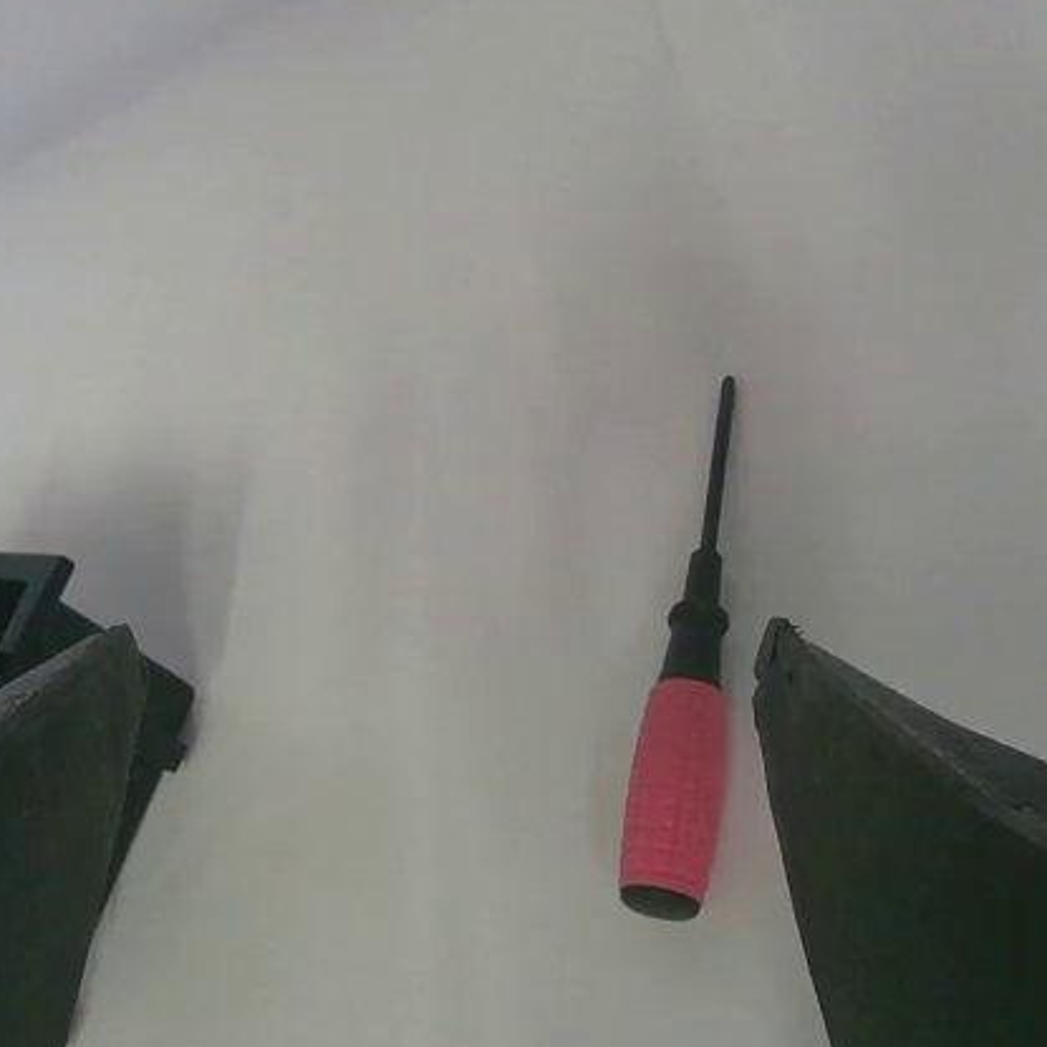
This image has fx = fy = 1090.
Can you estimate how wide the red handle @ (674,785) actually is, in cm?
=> It measures about 2.1 centimetres.
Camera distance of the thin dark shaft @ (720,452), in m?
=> Somewhere near 0.301 metres.
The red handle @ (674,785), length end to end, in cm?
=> Around 5.4 centimetres, longest side.
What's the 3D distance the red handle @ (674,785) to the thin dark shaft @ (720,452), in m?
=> About 0.100 metres apart.
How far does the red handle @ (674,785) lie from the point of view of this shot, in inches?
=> Its depth is about 9.7 inches.
